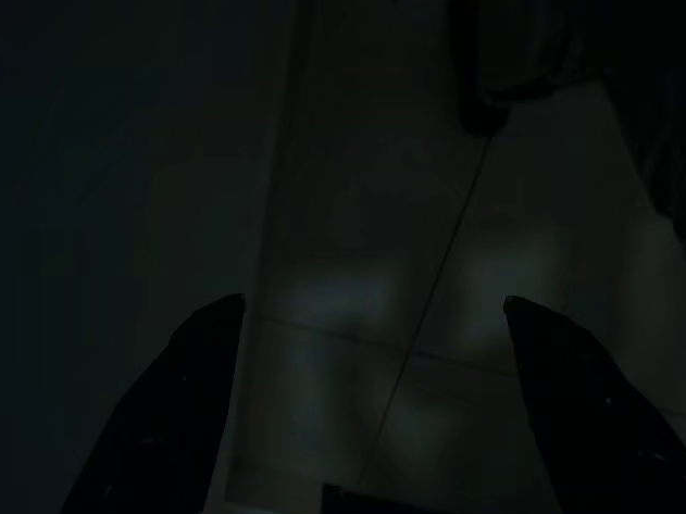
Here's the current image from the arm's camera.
**How far does the surface at (344, 444) sit from the surface at (453, 421) (cm)?**
A string stretched from the surface at (453, 421) to the surface at (344, 444) would measure 22.4 centimetres.

**Verify: the surface at (344, 444) has smaller depth from the camera than the surface at (471, 140). Answer yes or no.**
no

**From this vantage point, how far off is the surface at (443, 42) (cm)?**
The image puts the surface at (443, 42) at a depth of 52.4 centimetres.

**From this vantage point, how far off is the surface at (453, 421) (cm)?**
The surface at (453, 421) lies at roughly 81.1 centimetres from the camera.

